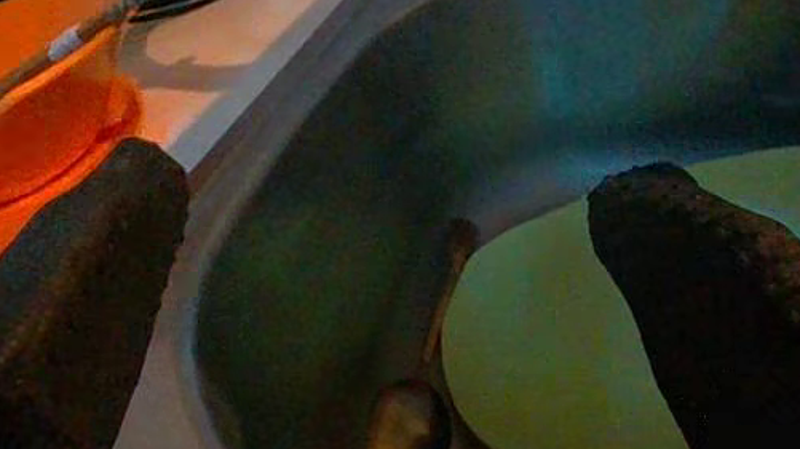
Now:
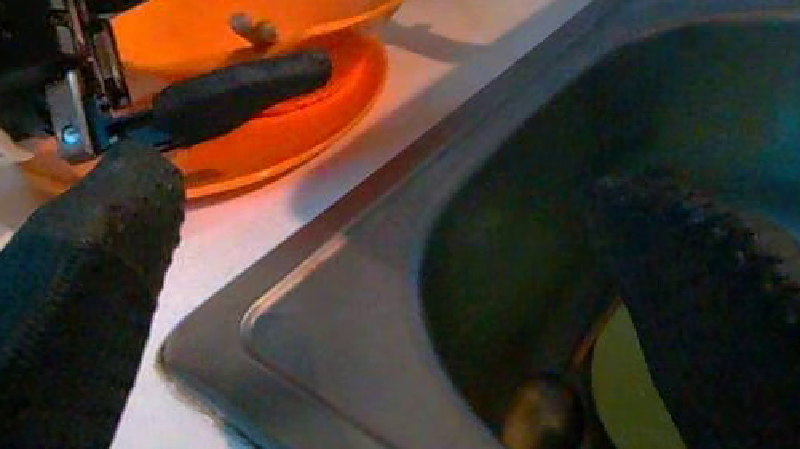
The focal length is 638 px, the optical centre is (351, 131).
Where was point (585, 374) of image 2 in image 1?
[435, 366]
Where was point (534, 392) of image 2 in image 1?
[393, 402]
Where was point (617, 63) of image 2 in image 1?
[380, 49]
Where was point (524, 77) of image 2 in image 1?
[289, 85]
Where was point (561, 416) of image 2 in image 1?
[426, 418]
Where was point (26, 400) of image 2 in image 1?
on the gripper
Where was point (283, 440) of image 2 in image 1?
out of view
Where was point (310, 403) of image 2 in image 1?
out of view
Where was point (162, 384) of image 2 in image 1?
out of view
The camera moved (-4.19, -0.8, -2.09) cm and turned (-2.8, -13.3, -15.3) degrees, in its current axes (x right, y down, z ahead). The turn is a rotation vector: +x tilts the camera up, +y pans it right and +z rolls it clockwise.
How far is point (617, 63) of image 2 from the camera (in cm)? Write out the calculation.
Same point in image 1: (380, 49)
Lens distortion: small
Without the rotation = (380, 49) rotated by (2.8, 13.3, 15.3) degrees = (558, 45)
Disparity in x = 558 - 617 = -59 px
Pixels from centre = 558 - 351 = 207 px
Depth = (focal length × move right - pixels from centre × move ahead) / disparity = (638 × (-4.19) - 207 × (-2.09)) / (-59) = (-2673.22 - (-432.63)) / (-59) = -2240.59 / (-59) = 38.0 cm
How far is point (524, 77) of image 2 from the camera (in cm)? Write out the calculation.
Same point in image 1: (289, 85)
Lens distortion: small
Without the rotation = (289, 85) rotated by (2.8, 13.3, 15.3) degrees = (455, 58)
Disparity in x = 455 - 524 = -69 px
Pixels from centre = 455 - 351 = 104 px
Depth = (focal length × move right - pixels from centre × move ahead) / disparity = (638 × (-4.19) - 104 × (-2.09)) / (-69) = (-2673.22 - (-217.36)) / (-69) = -2455.86 / (-69) = 35.6 cm
